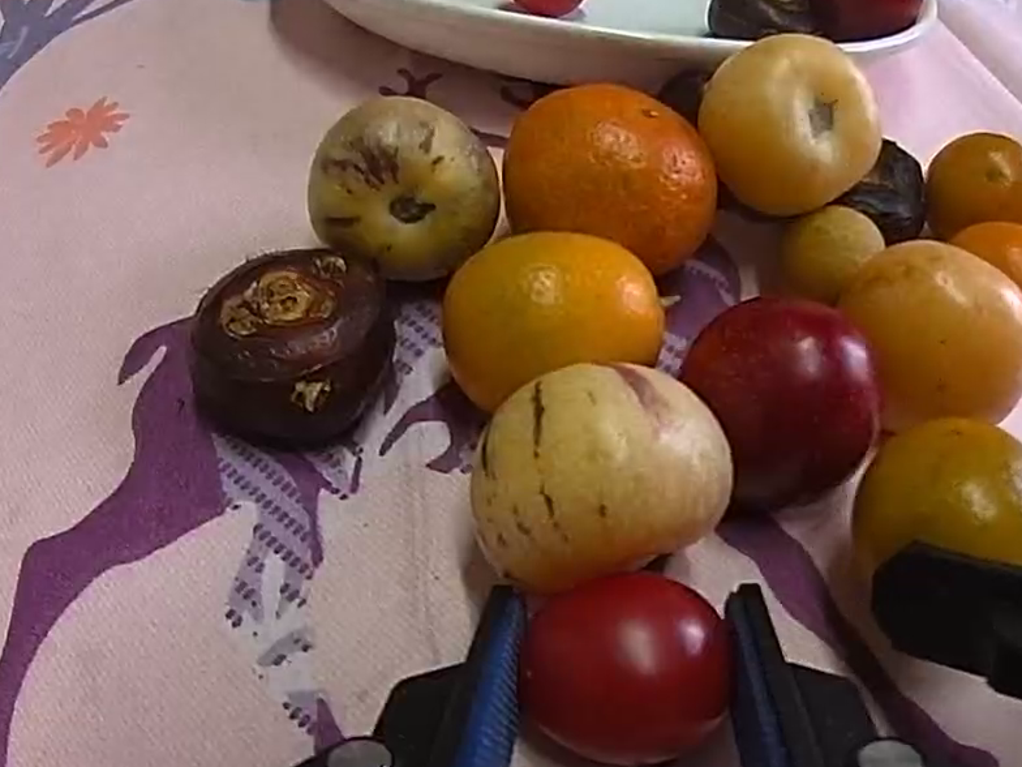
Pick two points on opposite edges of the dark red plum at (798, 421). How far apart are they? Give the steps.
True size: about 3.7 cm
Edge pixels: (747, 300), (829, 492)
Apparent size = sqrt((829 - 747)^2 + (492 - 300)^2) = 209 px
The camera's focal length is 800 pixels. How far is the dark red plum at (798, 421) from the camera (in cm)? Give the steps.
Distance = focal length * true size / apparent size = 800 * 3.7 / 209 = 14.2 cm
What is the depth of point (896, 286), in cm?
15.1
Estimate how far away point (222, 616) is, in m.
0.12
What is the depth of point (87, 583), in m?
0.12
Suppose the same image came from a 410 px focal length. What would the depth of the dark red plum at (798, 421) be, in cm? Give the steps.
Distance = focal length * true size / apparent size = 410 * 3.7 / 209 = 7.3 cm
